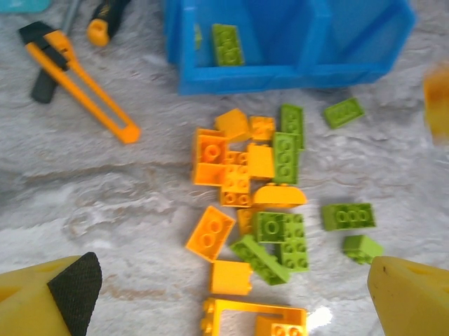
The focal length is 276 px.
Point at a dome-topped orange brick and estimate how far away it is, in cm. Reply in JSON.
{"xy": [279, 195], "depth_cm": 30.2}
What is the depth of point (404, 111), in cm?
45.9
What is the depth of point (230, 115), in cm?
32.1
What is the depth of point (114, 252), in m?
0.264
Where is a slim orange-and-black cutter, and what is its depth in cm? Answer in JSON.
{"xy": [80, 87], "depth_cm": 28.6}
